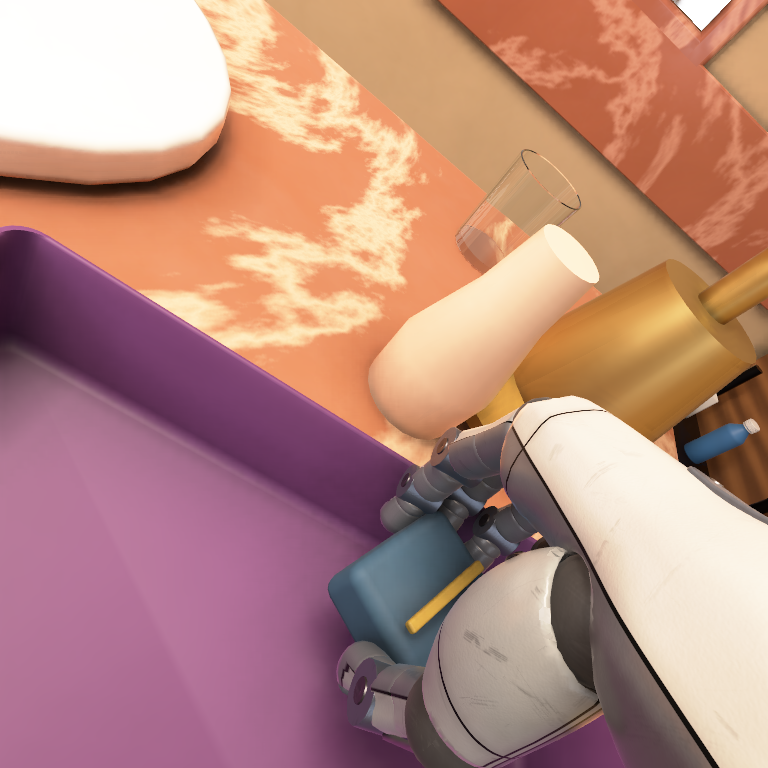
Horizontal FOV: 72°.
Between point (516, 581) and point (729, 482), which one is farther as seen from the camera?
point (729, 482)

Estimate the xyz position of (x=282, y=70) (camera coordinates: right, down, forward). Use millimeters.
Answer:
(-91, -280, 469)

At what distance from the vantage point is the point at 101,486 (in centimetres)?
19.5

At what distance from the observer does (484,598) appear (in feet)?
0.322

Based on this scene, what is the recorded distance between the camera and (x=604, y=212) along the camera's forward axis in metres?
1.216

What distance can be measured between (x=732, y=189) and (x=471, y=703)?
51.64 inches

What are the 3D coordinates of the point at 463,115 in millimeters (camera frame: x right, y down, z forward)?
(178, -600, 1174)

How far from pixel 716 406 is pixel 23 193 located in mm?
1463

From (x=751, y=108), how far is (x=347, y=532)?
4.014 feet

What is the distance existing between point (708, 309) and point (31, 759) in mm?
366

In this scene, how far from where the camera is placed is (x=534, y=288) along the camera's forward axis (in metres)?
0.241

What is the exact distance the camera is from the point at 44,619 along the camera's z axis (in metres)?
0.162

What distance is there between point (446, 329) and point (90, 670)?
20.0 centimetres

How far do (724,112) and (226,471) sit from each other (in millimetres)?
1215

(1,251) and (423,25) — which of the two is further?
(423,25)

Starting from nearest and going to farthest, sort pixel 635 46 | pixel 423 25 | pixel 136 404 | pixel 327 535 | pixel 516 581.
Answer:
pixel 516 581
pixel 136 404
pixel 327 535
pixel 635 46
pixel 423 25

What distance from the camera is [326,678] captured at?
20.1cm

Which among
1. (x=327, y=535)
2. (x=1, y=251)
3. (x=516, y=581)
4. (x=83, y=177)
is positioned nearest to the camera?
(x=516, y=581)

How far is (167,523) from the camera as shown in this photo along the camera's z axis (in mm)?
201

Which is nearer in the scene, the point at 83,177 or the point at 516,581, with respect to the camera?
the point at 516,581

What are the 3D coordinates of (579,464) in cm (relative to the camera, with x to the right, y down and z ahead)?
(3.9, 1.6, 10.5)

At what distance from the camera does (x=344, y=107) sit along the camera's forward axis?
0.499m

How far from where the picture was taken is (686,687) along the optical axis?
0.065 m
